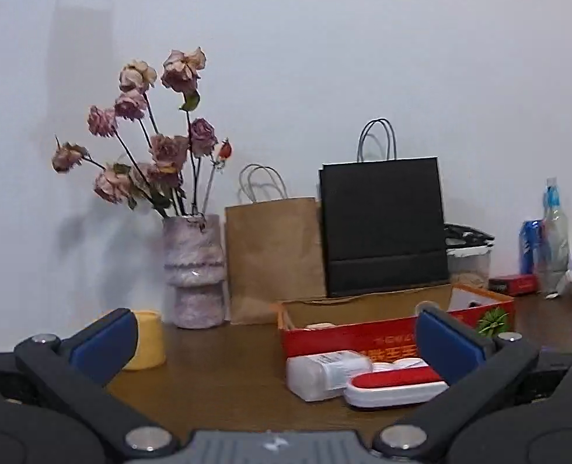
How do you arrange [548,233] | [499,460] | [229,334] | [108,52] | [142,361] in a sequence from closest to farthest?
[499,460], [142,361], [229,334], [548,233], [108,52]

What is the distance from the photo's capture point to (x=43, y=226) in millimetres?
1014

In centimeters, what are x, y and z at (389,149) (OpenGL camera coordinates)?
(24.3, 19.2, -99.0)

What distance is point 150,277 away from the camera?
3.311ft

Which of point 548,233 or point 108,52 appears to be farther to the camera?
point 108,52

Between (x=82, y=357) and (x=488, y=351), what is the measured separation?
4.06 inches

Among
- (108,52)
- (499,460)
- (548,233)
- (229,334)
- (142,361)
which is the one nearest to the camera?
(499,460)

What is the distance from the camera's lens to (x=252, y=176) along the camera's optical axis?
99.8 cm

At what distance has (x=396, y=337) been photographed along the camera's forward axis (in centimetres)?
53.7

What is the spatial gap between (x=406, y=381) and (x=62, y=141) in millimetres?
997

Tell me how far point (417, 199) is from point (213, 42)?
0.62 meters

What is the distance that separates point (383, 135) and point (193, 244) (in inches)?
19.70

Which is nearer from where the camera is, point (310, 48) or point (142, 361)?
point (142, 361)

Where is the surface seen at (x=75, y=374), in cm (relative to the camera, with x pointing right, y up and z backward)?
(-4.2, -2.9, -7.8)

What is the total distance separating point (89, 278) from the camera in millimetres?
1012

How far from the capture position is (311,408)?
0.45 meters

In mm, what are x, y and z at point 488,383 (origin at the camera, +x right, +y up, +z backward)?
(40, -31, -76)

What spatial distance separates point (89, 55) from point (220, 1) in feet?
1.24

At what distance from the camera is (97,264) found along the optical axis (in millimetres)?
1012

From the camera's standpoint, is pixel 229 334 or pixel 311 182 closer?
pixel 229 334

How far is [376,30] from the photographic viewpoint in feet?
3.25

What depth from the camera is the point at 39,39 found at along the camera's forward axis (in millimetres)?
1015

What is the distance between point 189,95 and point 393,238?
19.30 inches
